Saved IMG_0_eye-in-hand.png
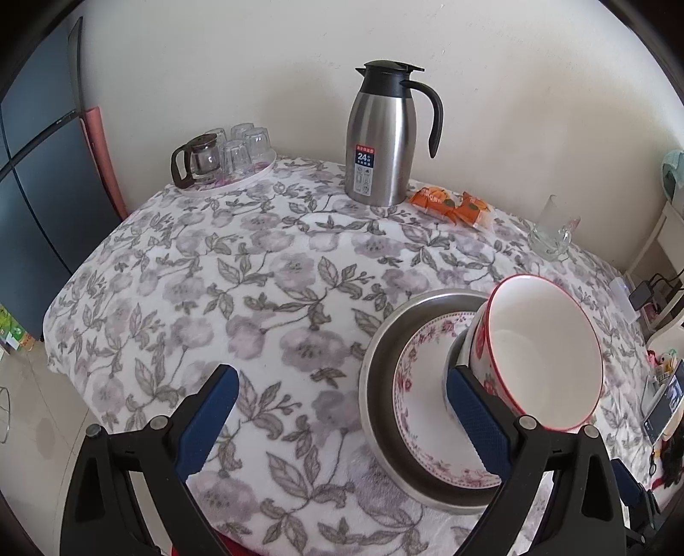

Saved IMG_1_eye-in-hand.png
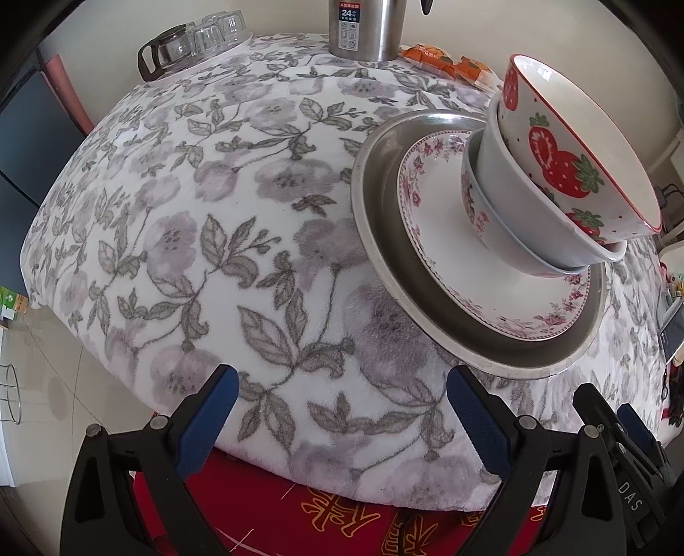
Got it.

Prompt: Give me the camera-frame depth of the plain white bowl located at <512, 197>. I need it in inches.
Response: approx. 3.8 in

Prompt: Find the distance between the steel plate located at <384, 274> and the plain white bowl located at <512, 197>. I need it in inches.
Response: approx. 3.0 in

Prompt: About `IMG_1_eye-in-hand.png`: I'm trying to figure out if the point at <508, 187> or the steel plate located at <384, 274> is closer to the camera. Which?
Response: the point at <508, 187>

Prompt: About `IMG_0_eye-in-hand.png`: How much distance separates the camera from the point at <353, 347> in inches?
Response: approx. 11.6 in

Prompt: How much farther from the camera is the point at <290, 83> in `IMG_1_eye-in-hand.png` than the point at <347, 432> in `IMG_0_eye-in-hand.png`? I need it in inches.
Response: 1.6 in

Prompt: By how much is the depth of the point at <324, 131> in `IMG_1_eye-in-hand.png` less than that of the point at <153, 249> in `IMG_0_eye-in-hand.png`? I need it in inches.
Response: 5.8 in

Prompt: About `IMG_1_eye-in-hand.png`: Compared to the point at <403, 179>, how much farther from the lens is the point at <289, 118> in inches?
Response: approx. 3.6 in

